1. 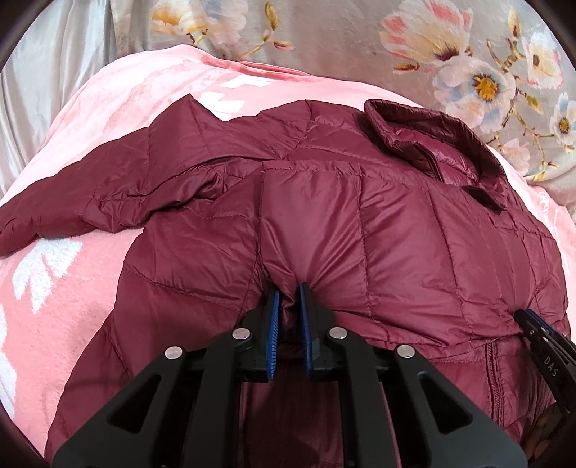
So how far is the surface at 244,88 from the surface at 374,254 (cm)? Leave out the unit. 37.2
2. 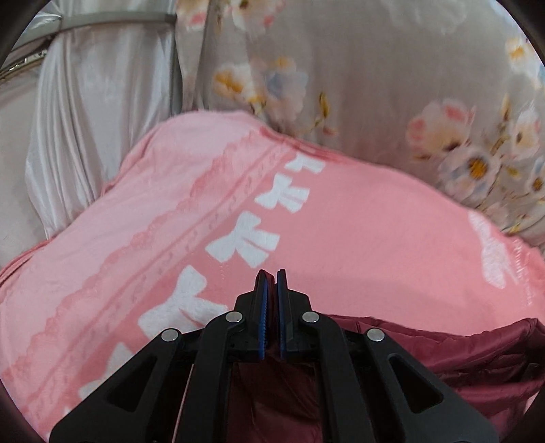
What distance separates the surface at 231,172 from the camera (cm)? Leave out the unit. 43.6
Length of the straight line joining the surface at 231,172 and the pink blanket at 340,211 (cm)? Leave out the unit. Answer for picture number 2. 24.3
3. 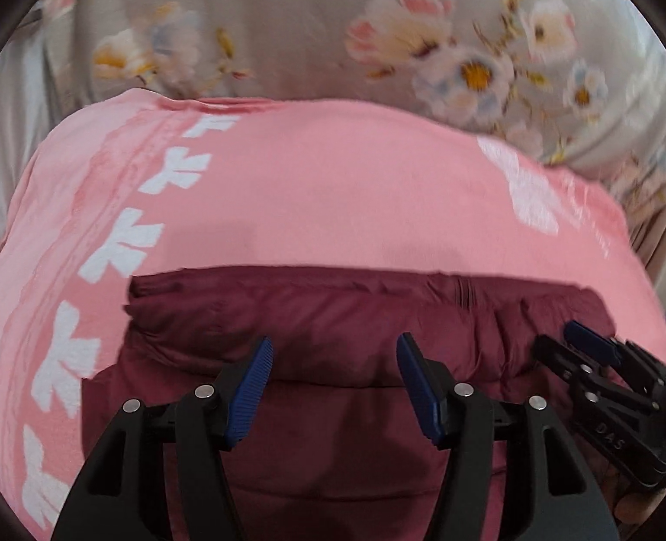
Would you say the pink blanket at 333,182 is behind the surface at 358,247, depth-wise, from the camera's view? Yes.
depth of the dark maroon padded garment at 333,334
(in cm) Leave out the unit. 13.5
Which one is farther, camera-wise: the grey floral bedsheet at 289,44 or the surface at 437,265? grey floral bedsheet at 289,44
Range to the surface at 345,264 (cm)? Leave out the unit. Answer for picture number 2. 31.9
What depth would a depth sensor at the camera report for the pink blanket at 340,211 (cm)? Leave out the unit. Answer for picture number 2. 40.9
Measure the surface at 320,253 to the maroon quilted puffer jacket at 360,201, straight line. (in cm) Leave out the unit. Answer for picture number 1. 4.8
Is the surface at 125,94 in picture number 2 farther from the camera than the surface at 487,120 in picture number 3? No.
